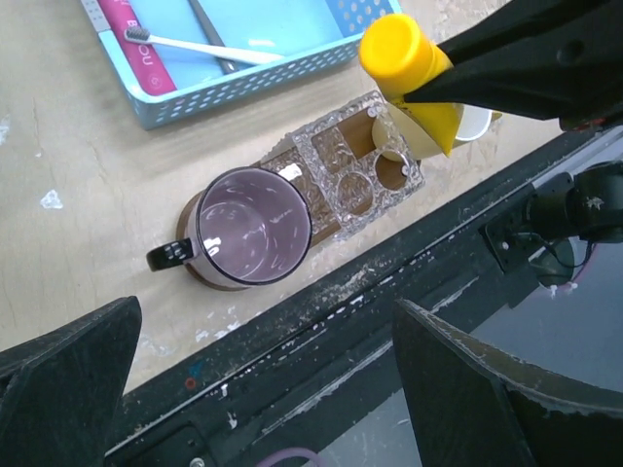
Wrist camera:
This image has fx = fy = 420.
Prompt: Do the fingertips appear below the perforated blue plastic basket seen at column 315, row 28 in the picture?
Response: yes

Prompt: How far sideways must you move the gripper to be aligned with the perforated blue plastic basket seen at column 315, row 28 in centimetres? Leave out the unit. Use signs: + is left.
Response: -4.2

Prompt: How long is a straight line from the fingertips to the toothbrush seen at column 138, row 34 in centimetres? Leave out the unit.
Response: 33.1

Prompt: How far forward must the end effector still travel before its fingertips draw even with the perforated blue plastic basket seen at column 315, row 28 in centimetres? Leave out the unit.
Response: 42.6

